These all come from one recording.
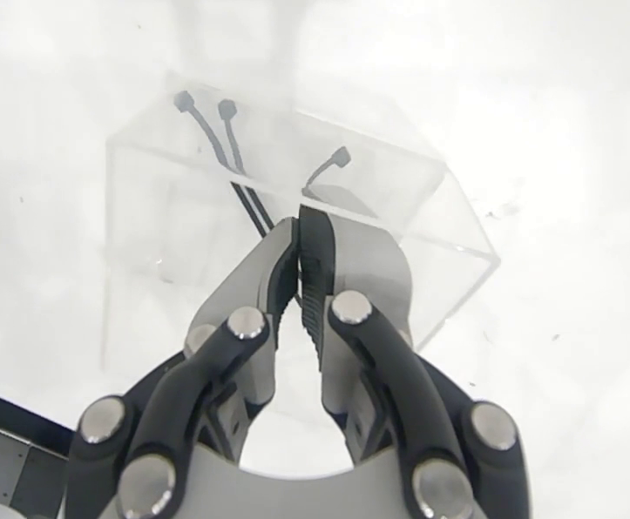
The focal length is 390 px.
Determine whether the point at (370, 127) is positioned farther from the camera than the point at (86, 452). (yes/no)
Yes.

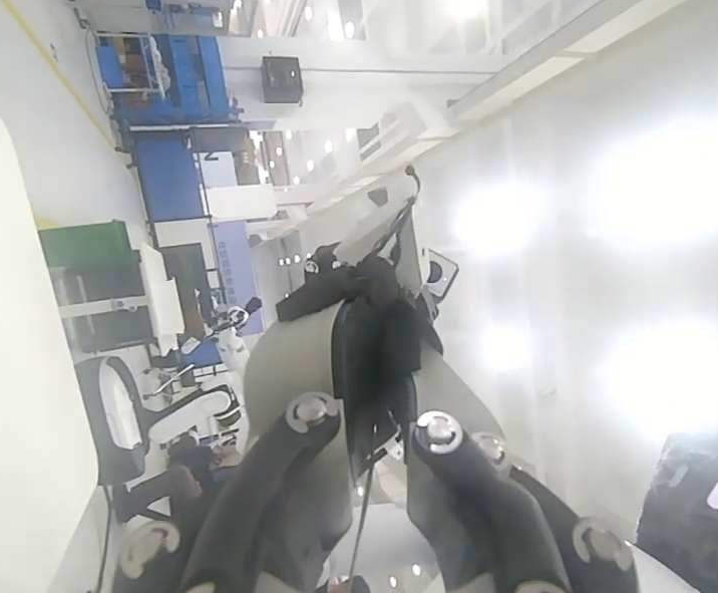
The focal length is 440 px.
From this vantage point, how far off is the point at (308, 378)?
Around 11.4 centimeters.

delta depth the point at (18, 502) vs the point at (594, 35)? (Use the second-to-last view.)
I'd say 43.4 centimeters.

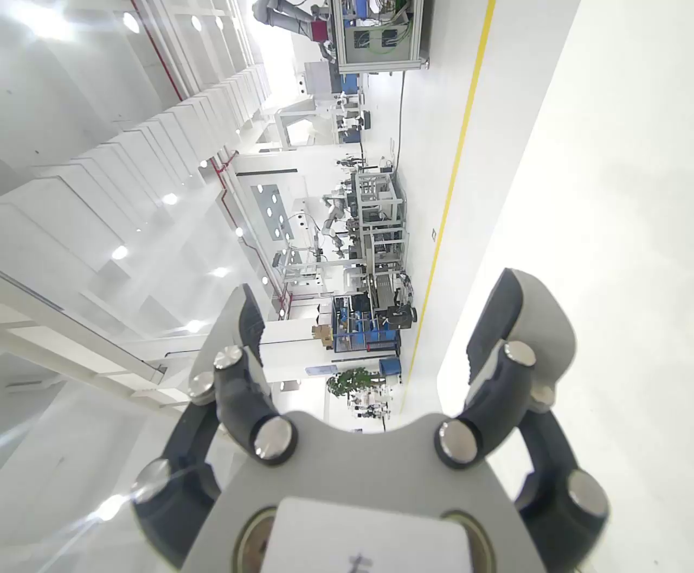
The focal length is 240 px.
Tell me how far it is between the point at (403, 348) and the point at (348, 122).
Around 621.9 centimeters, point to point.

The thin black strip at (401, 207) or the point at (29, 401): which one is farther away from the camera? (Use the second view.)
That would be the point at (29, 401).

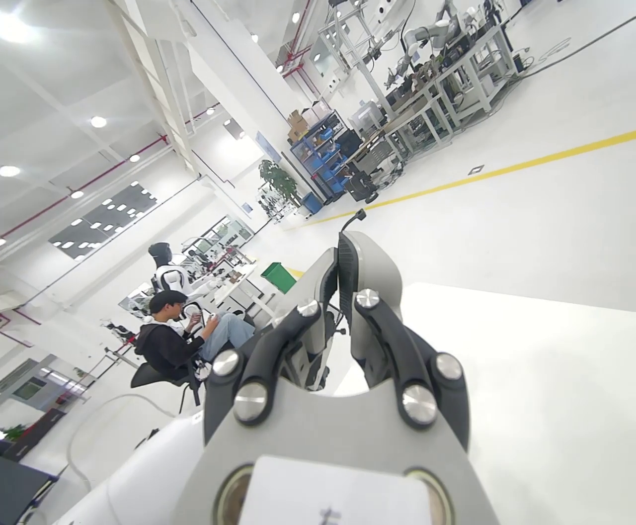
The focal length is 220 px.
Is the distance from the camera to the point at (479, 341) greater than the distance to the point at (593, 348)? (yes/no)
Yes.

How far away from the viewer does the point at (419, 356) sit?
Estimated at 7.0 centimeters.

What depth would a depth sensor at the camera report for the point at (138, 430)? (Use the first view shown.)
It's about 7.0 centimeters away.

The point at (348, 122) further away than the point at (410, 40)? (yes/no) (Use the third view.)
Yes.

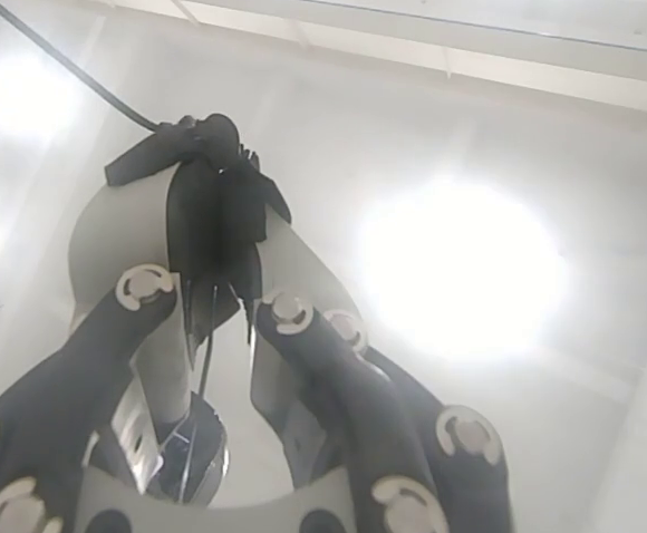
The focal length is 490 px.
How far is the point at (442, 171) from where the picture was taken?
It's 261.4 centimeters away.

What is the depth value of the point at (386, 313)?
Close to 250.3 centimeters.

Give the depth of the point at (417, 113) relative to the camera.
The depth is 271.9 centimeters.

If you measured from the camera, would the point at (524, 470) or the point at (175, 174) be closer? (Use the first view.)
The point at (524, 470) is closer to the camera.

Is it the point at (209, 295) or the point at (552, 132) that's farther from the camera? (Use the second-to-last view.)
The point at (209, 295) sits farther back.

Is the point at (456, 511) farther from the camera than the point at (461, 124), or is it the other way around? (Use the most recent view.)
Looks like the point at (461, 124).

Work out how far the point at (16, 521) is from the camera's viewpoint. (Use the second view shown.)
Somewhere near 48.8 centimeters.

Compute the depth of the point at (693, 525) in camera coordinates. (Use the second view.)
Close to 50.6 centimeters.

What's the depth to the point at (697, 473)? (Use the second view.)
The depth is 53.7 centimeters.

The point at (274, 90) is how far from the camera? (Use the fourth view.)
532.8 centimeters.

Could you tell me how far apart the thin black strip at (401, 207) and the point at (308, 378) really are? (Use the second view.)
approx 13.4 centimeters

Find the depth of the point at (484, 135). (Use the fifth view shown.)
It's about 257.6 centimeters away.

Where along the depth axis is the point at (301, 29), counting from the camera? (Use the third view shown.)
About 260.1 centimeters.

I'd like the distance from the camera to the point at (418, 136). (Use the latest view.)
Maybe 270.4 centimeters.

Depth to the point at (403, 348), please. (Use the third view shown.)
Estimated at 546.3 centimeters.

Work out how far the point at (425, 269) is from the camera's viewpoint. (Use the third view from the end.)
Its depth is about 325.7 centimeters.

